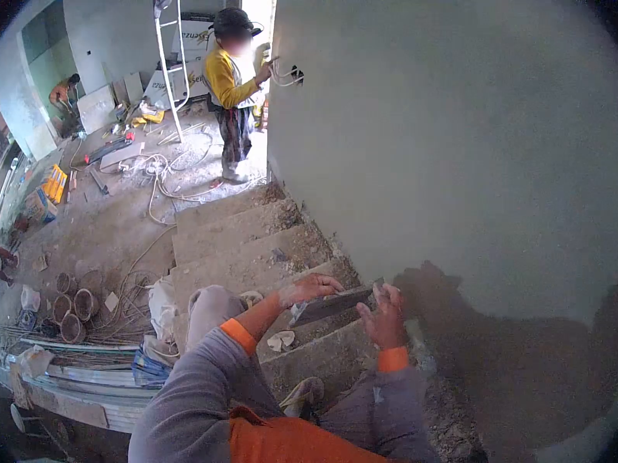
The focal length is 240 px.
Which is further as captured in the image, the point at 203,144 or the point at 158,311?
the point at 203,144

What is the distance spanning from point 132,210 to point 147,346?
1202 mm

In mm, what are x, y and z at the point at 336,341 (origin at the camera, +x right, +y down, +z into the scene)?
(101, 398, 794)

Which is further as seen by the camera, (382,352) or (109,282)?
(109,282)

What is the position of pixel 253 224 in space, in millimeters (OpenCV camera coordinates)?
(-342, -44, 1441)

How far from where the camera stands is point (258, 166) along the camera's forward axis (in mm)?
2164

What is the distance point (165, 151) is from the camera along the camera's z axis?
205.8 cm

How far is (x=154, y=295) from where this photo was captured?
1276mm

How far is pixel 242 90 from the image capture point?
3.502ft

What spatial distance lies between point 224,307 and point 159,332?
1128 mm

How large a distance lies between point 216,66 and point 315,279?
1.157 m

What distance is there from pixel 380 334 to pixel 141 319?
1734 mm

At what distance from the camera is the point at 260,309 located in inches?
17.56

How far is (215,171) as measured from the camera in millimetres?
2047

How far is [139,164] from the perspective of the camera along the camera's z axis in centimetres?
189.1

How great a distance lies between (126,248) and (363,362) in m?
1.885

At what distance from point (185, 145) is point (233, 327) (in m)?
2.350

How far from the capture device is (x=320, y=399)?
2.105 feet

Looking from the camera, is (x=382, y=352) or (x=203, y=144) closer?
(x=382, y=352)

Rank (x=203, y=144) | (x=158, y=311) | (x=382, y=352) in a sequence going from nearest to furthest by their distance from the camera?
(x=382, y=352)
(x=158, y=311)
(x=203, y=144)

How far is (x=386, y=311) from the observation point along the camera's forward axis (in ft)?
1.473

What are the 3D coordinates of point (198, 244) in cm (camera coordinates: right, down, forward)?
(-66.1, 7.6, 130.8)

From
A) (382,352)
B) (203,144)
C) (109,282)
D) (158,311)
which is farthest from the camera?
(203,144)
